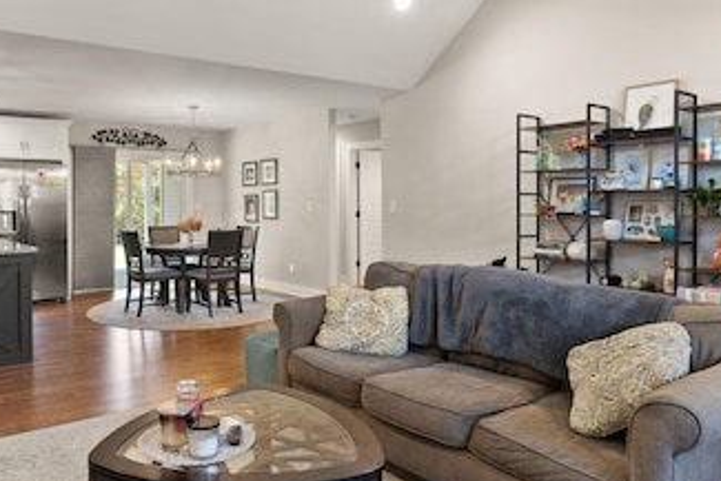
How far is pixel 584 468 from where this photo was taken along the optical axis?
2.09m

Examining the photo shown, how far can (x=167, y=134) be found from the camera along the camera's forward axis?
8744 millimetres

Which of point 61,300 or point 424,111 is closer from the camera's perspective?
point 424,111

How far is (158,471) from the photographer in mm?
1715

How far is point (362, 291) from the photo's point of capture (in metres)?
3.44

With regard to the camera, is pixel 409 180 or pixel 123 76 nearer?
pixel 123 76

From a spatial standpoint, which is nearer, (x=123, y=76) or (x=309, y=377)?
(x=309, y=377)

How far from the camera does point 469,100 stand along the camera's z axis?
19.2 ft

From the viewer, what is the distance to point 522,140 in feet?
17.9

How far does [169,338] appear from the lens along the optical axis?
18.0ft

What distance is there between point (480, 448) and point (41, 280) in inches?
258

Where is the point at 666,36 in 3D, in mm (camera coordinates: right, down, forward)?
(2134, -1469, 4611)

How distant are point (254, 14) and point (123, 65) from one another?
124 centimetres

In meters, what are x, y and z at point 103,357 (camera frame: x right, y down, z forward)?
(-2.09, 0.94, 4.75)

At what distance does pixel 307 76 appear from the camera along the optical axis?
540cm

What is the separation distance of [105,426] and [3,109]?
5244mm

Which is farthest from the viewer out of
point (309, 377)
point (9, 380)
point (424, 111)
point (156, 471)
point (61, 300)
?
point (61, 300)

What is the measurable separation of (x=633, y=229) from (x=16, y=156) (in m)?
6.62

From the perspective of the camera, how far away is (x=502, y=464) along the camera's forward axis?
229 cm

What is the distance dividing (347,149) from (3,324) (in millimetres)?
4899

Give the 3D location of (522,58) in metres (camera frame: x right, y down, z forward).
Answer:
(1.36, -1.59, 5.46)

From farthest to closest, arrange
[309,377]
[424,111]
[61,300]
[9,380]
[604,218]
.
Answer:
[61,300] → [424,111] → [604,218] → [9,380] → [309,377]

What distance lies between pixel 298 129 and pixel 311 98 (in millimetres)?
1319
